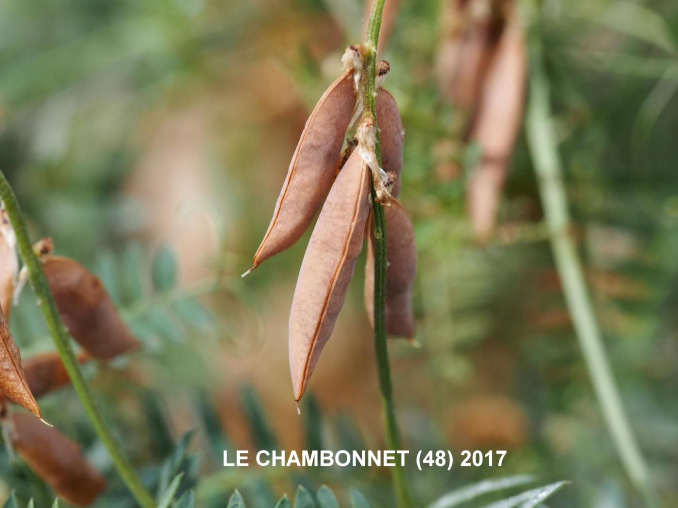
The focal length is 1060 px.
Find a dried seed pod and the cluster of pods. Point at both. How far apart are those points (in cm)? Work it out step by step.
Dried seed pod: at (328, 268), depth ≈ 9.9 cm
Cluster of pods: at (342, 214), depth ≈ 9.8 cm
Gap across the image ≈ 0.5 cm
Depth gap = 9.9 - 9.8 = 0.1 cm
Straight-line distance = sqrt(gap across the image^2 + depth gap^2) = sqrt(0.5^2 + 0.1^2) = 0.5 cm
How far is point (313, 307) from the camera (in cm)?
10.0
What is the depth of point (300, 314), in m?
0.10
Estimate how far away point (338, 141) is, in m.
0.10
